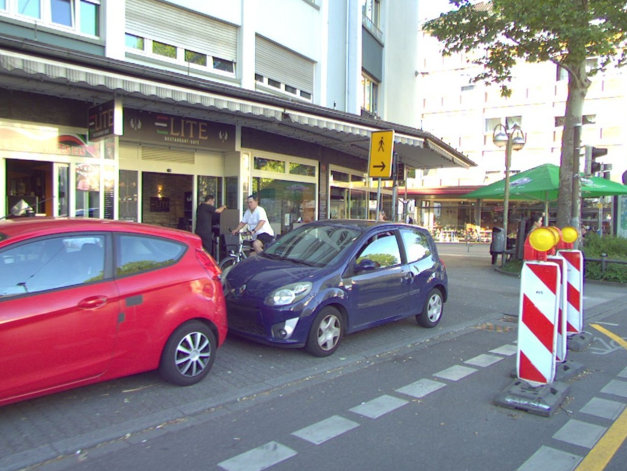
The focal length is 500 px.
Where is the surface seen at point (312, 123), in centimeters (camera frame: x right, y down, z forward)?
(-4, -230, 1069)

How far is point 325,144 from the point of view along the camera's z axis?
15.3 metres

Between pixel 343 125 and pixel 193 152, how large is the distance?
3590 millimetres

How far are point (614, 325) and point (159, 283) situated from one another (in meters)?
6.83

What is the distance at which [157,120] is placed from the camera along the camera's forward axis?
10307mm

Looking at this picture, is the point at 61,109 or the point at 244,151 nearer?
the point at 61,109

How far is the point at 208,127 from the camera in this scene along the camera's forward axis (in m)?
11.3

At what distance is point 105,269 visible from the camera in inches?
154

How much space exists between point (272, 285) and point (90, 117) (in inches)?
227

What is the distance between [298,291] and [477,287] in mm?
6884

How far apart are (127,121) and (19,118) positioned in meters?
2.07

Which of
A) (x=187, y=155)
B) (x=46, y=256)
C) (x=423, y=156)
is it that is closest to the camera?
(x=46, y=256)

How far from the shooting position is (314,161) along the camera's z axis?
14.7m

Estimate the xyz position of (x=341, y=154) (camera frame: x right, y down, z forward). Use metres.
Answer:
(0.88, -2.55, 16.57)

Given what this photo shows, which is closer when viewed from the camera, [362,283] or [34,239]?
[34,239]

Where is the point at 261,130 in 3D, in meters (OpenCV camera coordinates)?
(-1.32, -2.57, 12.64)

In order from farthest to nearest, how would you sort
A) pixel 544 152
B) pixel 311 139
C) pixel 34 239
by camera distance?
pixel 544 152
pixel 311 139
pixel 34 239

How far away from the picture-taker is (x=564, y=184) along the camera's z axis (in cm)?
1503

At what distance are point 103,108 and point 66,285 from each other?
5914 mm

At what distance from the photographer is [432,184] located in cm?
3469

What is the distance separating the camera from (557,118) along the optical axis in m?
33.6

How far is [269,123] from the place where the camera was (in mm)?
12274

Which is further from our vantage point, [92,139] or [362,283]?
[92,139]
